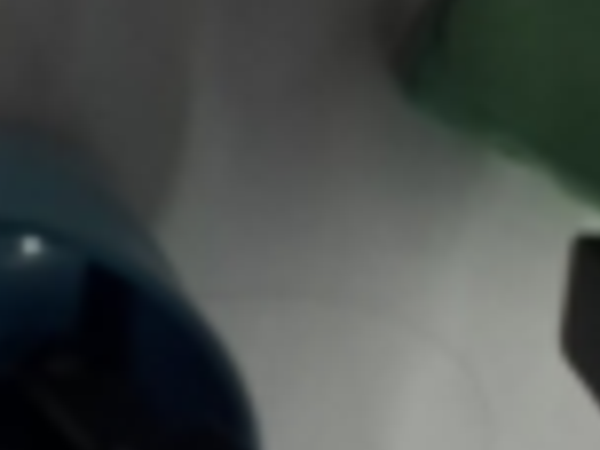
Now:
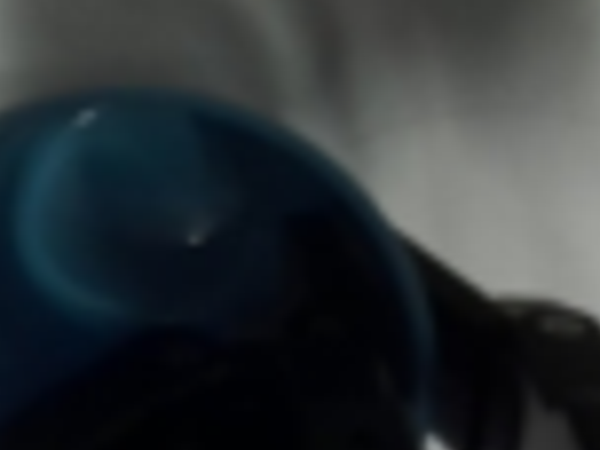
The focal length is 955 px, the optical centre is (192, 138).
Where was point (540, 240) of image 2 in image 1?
[351, 438]
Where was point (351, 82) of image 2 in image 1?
[222, 240]
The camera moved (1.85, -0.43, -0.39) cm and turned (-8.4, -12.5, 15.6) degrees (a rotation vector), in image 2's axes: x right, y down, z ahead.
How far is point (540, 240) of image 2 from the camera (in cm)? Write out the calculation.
In image 1: (351, 438)
Lens distortion: small
Corrected for the turn = (351, 438) rotated by (8.4, 12.5, -15.6) degrees = (627, 222)
Shift in x = 627 - 540 = 87 px
Pixels from centre = 627 - 192 = 435 px
Depth = (focal length * move right - pixels from centre * move ahead) / shift = (955 * 1.85 - 435 * (-0.39)) / 87 = (1766.75 - (-169.65)) / 87 = 1936.4 / 87 = 22.3 cm
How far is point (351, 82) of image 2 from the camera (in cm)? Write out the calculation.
In image 1: (222, 240)
Lens distortion: small
Corrected for the turn = (222, 240) rotated by (8.4, 12.5, -15.6) degrees = (441, 61)
Shift in x = 441 - 351 = 90 px
Pixels from centre = 441 - 192 = 249 px
Depth = (focal length * move right - pixels from centre * move ahead) / shift = (955 * 1.85 - 249 * (-0.39)) / 90 = (1766.75 - (-97.11)) / 90 = 1863.86 / 90 = 20.7 cm
